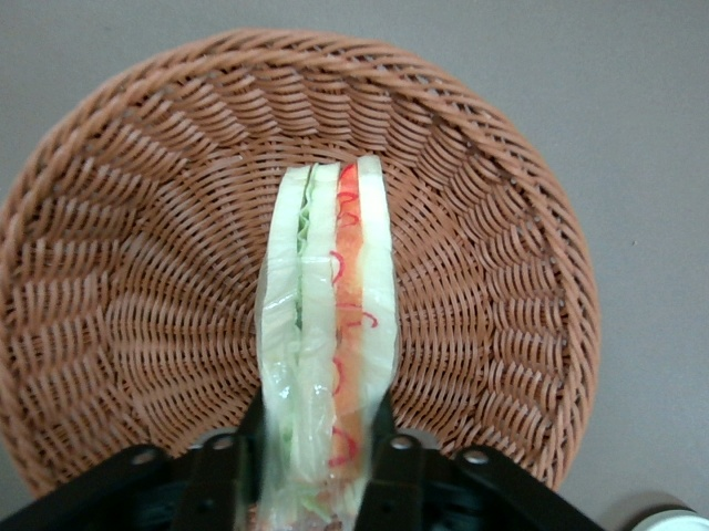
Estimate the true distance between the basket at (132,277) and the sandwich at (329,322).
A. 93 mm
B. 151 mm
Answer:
B.
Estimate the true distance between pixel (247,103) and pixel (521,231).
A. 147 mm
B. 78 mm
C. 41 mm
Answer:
A.
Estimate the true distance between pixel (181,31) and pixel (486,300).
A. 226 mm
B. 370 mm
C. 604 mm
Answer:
A.
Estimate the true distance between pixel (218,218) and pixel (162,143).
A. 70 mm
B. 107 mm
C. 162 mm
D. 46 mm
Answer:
D.
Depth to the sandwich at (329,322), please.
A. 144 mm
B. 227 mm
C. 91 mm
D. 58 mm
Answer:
A.
